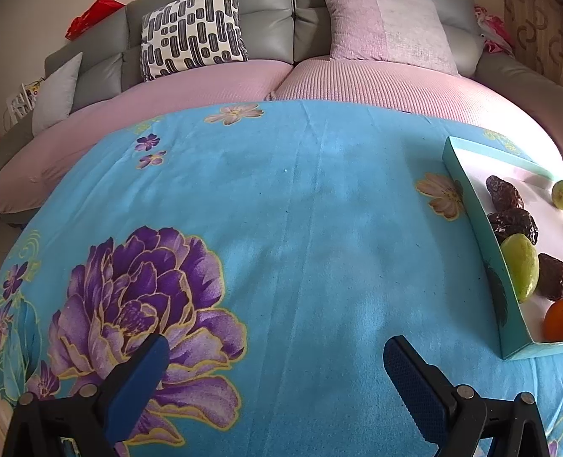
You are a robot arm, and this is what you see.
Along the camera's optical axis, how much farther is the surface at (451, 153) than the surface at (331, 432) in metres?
0.120 metres
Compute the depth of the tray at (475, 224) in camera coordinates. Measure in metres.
0.173 metres
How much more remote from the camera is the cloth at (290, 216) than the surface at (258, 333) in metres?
0.063 metres
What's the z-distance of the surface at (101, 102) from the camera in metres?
0.815 metres
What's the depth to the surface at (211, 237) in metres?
0.194 metres
